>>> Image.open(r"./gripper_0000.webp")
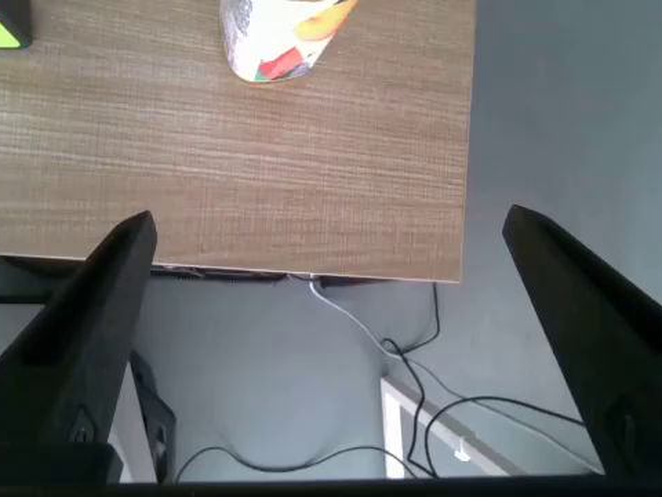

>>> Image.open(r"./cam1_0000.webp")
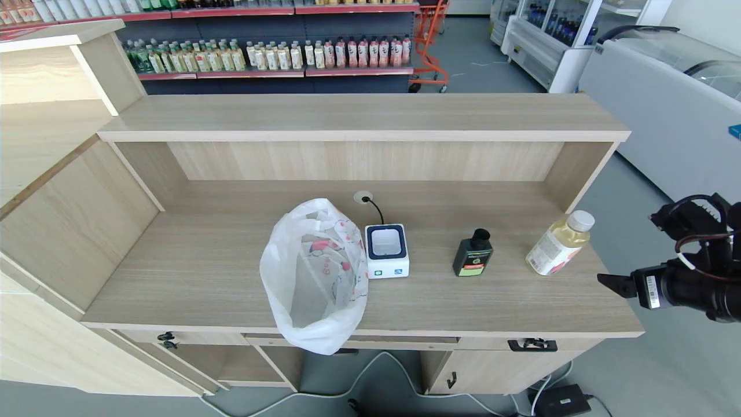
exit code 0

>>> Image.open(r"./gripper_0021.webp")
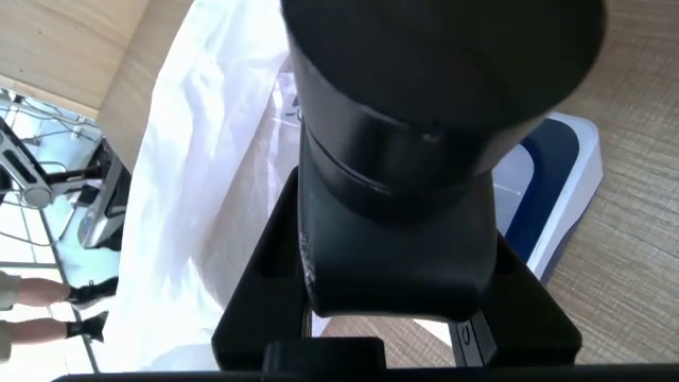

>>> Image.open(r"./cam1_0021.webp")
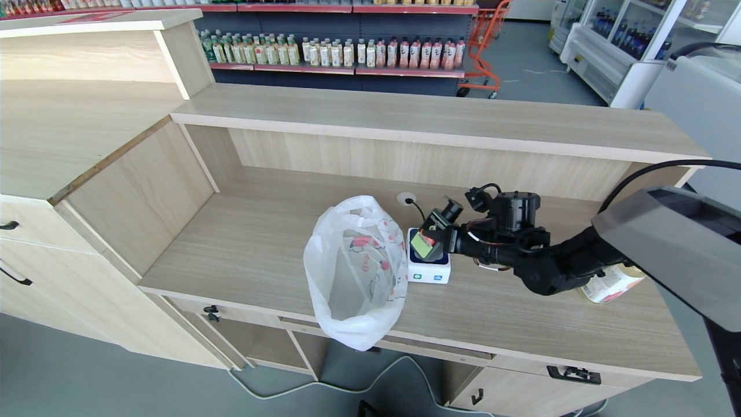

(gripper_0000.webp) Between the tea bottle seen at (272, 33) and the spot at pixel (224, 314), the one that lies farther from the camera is the spot at pixel (224, 314).
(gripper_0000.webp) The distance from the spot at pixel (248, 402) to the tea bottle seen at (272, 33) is 37.9 inches.
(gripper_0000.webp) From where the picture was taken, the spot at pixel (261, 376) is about 41.6 inches away.
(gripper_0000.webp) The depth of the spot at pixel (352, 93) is 13.4 inches.
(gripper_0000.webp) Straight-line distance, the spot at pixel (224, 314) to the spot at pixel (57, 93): 31.2 inches.
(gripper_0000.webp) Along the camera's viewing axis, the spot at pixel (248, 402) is 41.3 inches out.
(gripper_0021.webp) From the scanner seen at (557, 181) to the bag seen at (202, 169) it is 11.2 inches.
